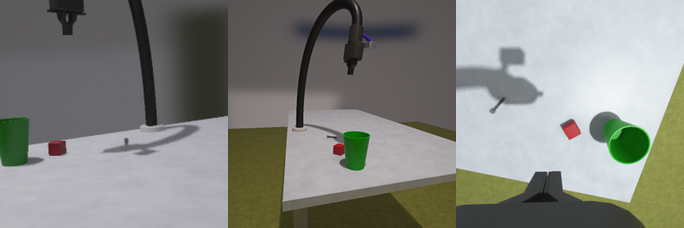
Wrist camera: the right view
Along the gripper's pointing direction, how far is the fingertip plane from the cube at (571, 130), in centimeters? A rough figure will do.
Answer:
29
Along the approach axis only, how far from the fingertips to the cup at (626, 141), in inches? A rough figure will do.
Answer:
11
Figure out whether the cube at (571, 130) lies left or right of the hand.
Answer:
right
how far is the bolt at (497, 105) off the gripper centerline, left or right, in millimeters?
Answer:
171 left
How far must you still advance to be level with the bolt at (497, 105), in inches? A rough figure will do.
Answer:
12
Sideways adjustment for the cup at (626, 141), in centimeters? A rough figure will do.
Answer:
18 right
